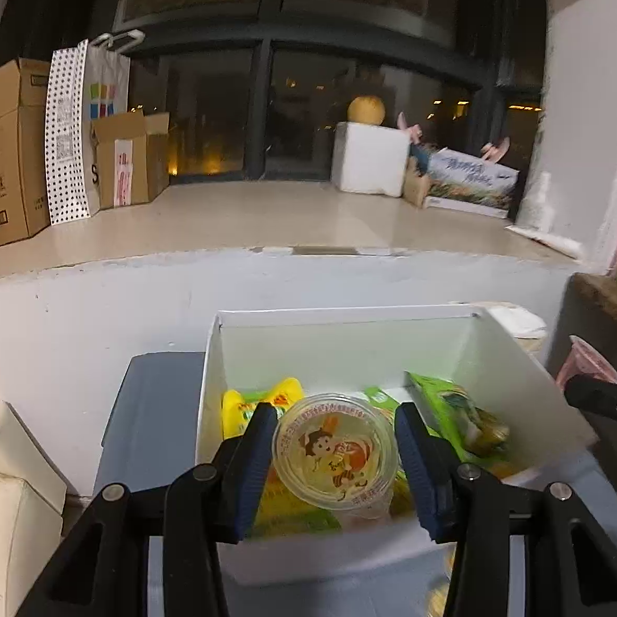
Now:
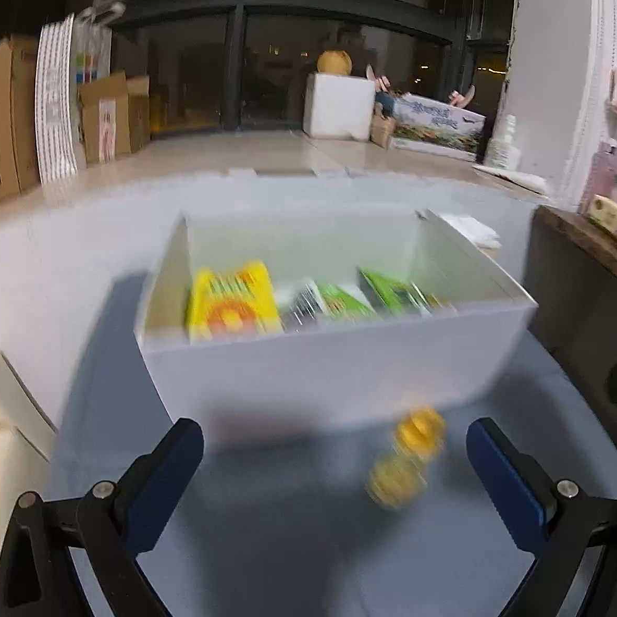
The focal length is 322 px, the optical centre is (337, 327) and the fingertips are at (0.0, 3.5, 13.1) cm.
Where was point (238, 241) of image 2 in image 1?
[278, 344]
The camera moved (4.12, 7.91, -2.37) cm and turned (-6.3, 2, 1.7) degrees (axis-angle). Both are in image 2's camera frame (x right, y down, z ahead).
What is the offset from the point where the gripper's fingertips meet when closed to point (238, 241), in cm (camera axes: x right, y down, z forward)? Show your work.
Same point in image 1: (278, 344)
Lens distortion: too large to triangulate
Depth ~ 33.2 cm
Right of the camera ~ -10.8 cm
Down from the camera ~ -9.5 cm
Offset = (right, down, depth) - fingertips = (-10.8, -9.5, 33.2) - (0.0, 3.5, 13.1) = (-10.8, -13.0, 20.1) cm
Between the fingers? no
